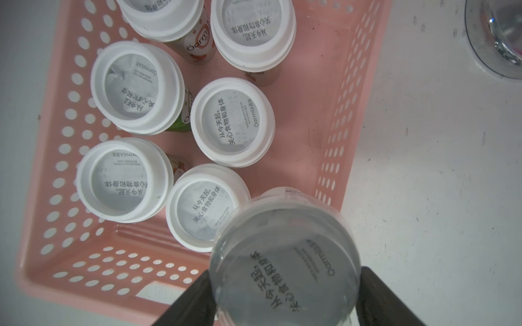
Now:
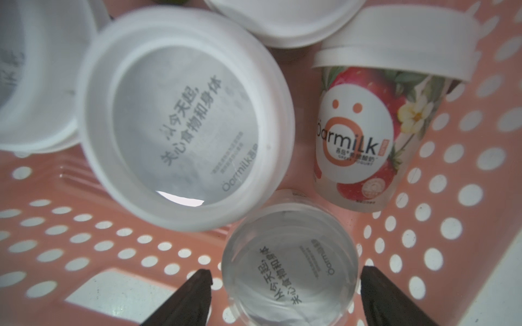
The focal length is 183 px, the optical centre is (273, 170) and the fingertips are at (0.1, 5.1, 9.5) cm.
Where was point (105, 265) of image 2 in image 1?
[151, 280]
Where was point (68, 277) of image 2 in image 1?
[134, 285]
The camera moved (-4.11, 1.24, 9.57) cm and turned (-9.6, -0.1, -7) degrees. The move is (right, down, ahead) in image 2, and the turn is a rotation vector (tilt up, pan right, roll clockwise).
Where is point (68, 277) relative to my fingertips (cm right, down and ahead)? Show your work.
Match in image 1: (134, 285)
Lens distortion: small
Corrected for the turn = (134, 285) rotated by (9.6, 0.1, 7) degrees = (135, 230)
Disparity in x = 135 - 68 = 67 px
Pixels from centre = 135 - 273 = -138 px
Depth = (focal length × move right - pixels from centre × move ahead) / disparity = (183 × (-4.11) - (-138) × 9.57) / 67 = (-752.13 - (-1320.66)) / 67 = 568.53 / 67 = 8.5 cm
Right of the camera ≈ -9.6 cm
Down from the camera ≈ 4.6 cm
Offset = (right, down, depth) - fingertips = (-9.6, 4.6, 8.5) - (0.1, 5.1, 9.5) = (-9.7, -0.5, -1.0) cm
Between the fingers? no
